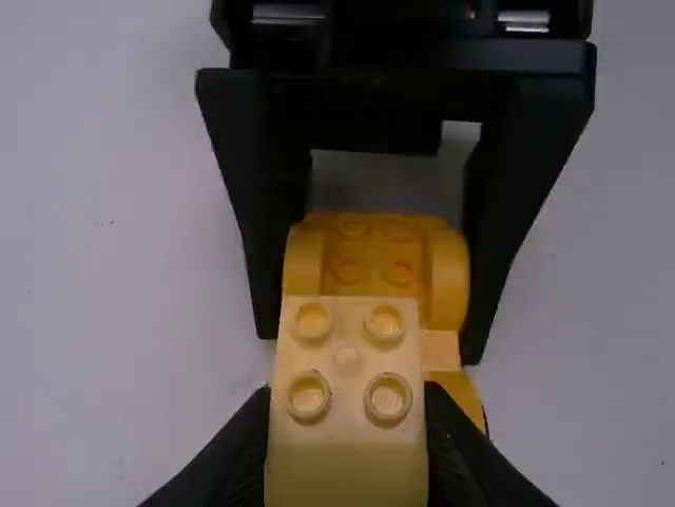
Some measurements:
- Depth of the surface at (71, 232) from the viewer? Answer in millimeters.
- ~165 mm
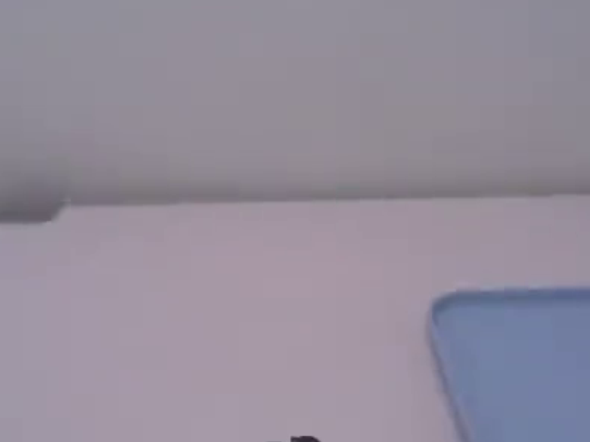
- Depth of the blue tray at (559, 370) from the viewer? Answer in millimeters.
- ~371 mm
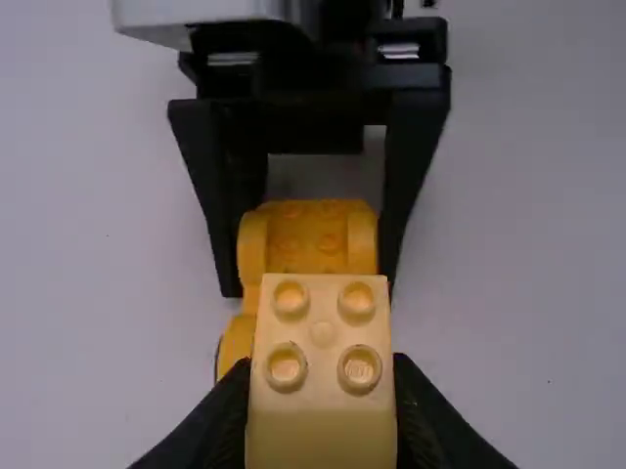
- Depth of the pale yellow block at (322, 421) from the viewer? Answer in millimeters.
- ~79 mm
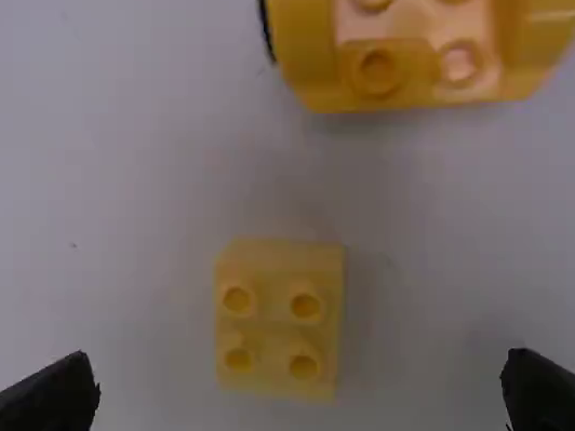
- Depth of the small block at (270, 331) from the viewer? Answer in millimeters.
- ~104 mm
